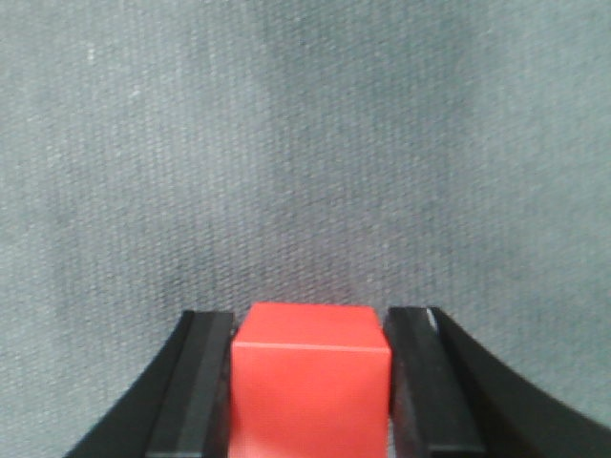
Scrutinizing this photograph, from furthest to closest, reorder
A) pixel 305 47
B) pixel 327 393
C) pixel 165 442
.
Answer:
pixel 305 47
pixel 327 393
pixel 165 442

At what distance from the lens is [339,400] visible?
101mm

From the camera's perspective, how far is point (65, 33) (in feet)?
0.429

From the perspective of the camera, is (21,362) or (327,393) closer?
(327,393)

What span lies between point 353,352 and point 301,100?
0.226ft

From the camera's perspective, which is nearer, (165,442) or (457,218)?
(165,442)

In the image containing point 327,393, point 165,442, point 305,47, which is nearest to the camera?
point 165,442

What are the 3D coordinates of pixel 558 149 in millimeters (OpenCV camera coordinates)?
(69, -17, 131)

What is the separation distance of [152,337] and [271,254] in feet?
0.136

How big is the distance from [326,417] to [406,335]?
24 mm

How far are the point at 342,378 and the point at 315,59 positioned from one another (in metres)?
0.083

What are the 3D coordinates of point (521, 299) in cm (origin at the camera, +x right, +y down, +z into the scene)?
(6.0, 2.4, 13.3)

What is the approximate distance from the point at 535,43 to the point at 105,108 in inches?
4.67

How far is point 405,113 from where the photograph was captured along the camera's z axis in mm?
131

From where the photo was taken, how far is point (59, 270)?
0.440 ft

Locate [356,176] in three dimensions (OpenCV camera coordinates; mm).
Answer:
(14, -10, 132)

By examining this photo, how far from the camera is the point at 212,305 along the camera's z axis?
13.4 cm

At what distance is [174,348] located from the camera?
0.098 metres

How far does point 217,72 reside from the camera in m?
0.131

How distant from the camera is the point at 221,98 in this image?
0.430 feet

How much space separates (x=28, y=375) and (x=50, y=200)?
0.051 metres

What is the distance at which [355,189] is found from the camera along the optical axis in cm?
13.2
